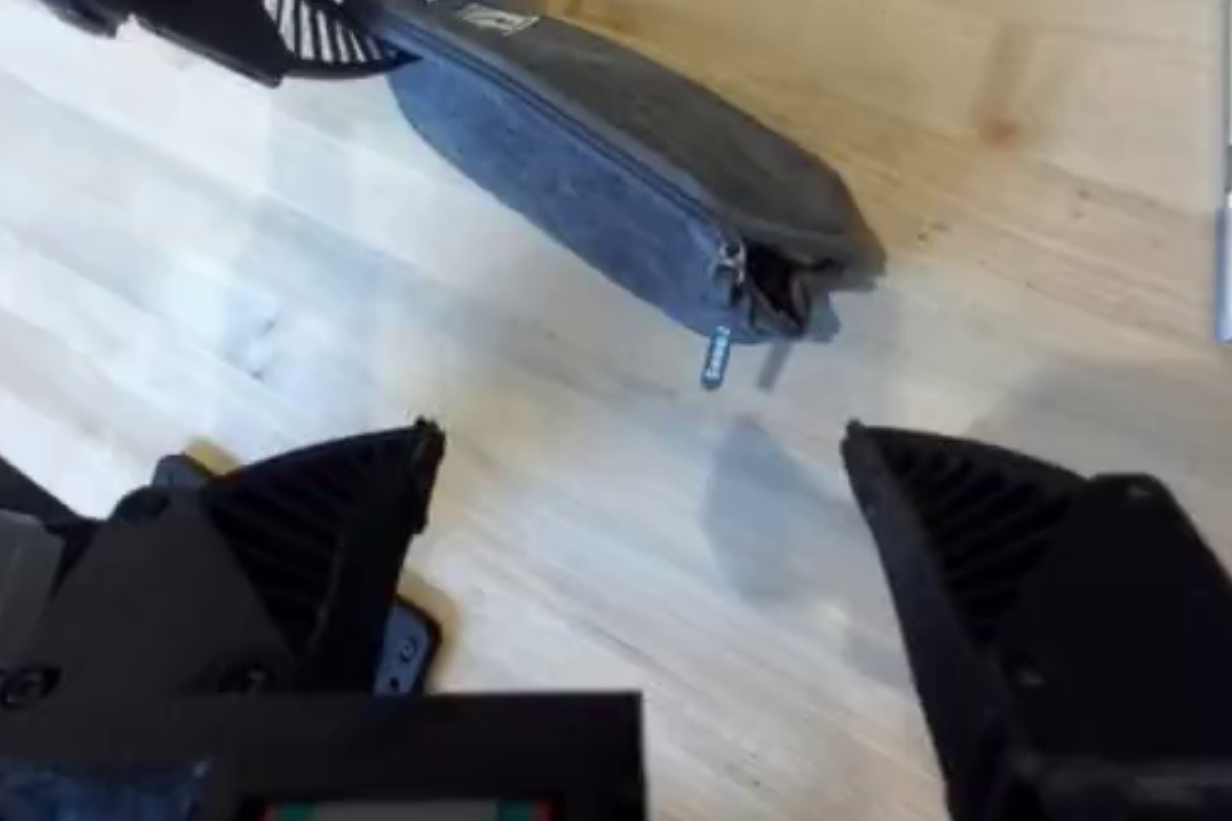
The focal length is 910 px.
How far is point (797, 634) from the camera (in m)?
0.372
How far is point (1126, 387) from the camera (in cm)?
32.5
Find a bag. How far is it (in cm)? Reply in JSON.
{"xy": [706, 213], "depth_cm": 29.8}
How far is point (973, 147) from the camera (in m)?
0.347
